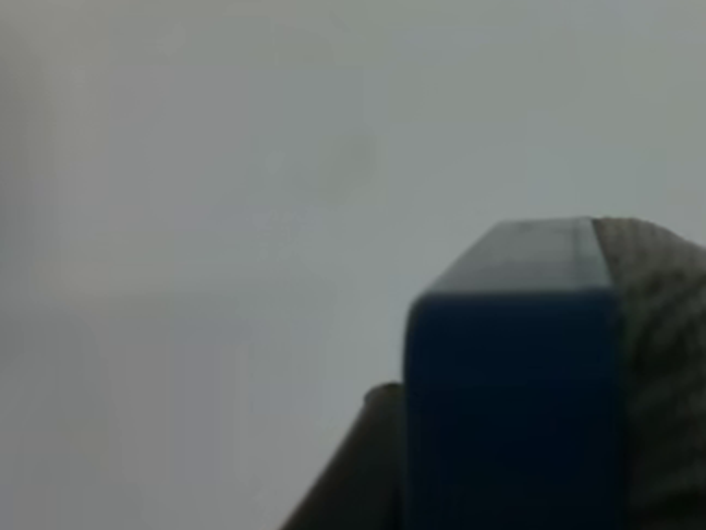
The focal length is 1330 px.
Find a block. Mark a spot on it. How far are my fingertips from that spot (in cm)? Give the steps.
Where the fingertips would meet: pixel (574, 481), depth ≈ 12.0 cm
Block: pixel (604, 435), depth ≈ 8.0 cm
Ahead = object depth - fingertip depth = 8.0 - 12.0 = -4.0 cm
Right of the fingertips ≈ 0.1 cm
Down from the fingertips ≈ -1.2 cm
Straight-line distance = √(ahead² + right² + down²) = √((-4.0)² + 0.1² + (-1.2)²) = 4.2 cm
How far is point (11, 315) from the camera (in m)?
0.24
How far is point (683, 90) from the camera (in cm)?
32.5
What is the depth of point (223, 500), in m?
0.26
